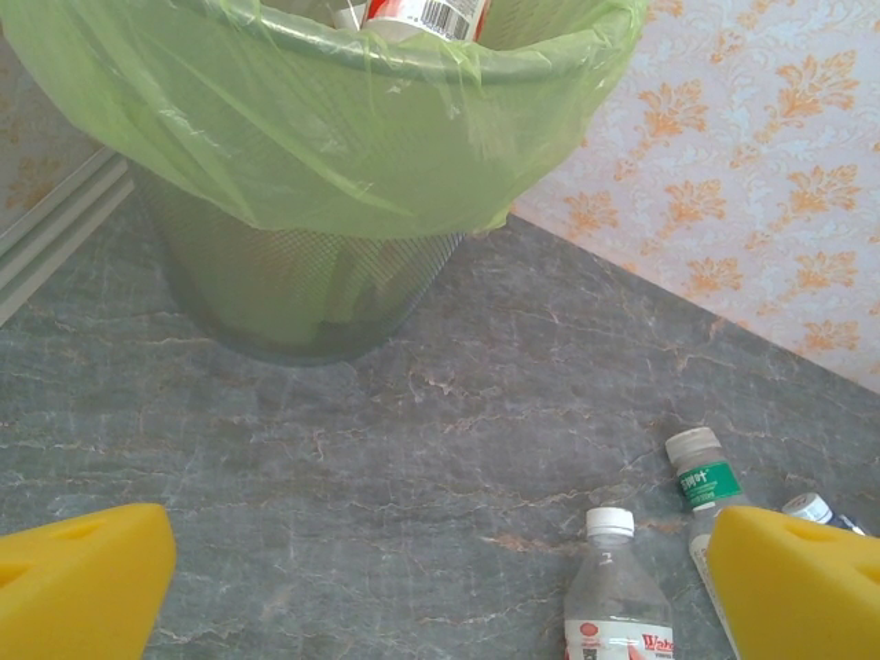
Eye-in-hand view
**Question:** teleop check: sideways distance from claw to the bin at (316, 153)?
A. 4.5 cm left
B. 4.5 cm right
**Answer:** A

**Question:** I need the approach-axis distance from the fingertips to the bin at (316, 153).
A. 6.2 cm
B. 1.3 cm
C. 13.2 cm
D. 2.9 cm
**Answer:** C

